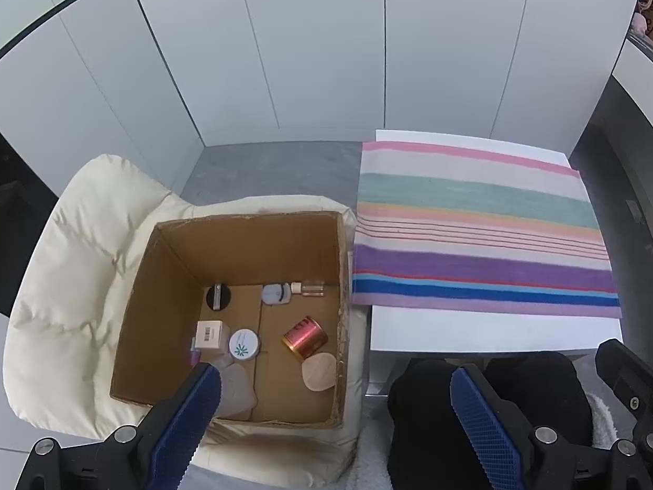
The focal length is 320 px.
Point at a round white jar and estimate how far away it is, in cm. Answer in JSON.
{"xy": [244, 345], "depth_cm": 54.5}
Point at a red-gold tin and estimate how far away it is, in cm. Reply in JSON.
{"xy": [304, 338], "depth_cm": 51.3}
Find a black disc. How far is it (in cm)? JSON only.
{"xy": [218, 296], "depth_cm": 59.5}
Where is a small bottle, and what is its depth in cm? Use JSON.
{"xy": [308, 289], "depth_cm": 60.5}
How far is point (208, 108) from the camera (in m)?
1.212
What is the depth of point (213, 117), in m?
1.259
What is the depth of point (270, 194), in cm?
127.0
